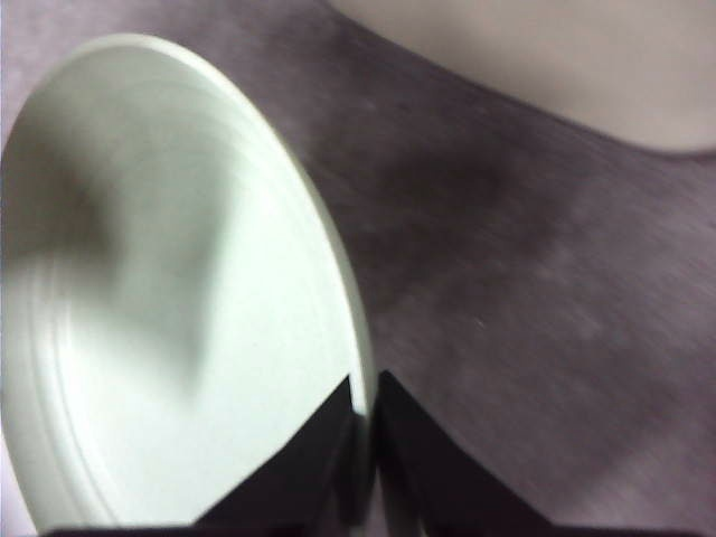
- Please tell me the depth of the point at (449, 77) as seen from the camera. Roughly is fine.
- About 26 centimeters from the camera.
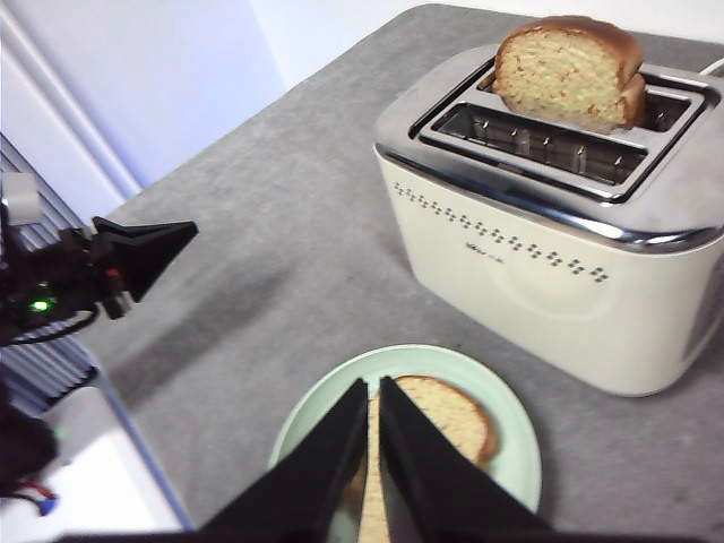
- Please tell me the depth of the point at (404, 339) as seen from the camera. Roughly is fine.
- About 47 centimeters from the camera.
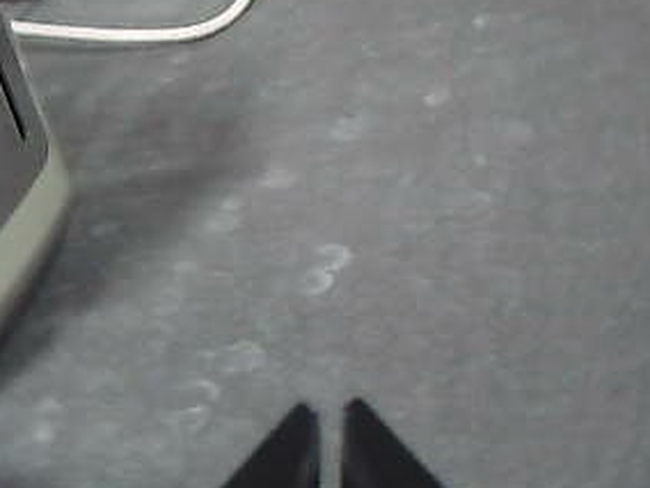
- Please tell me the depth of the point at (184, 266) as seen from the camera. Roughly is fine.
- About 40 centimeters from the camera.
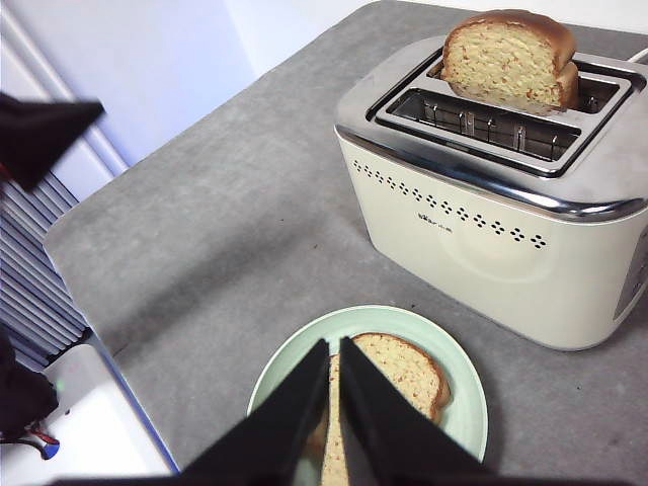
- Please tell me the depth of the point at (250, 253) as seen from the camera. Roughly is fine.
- About 57 centimeters from the camera.
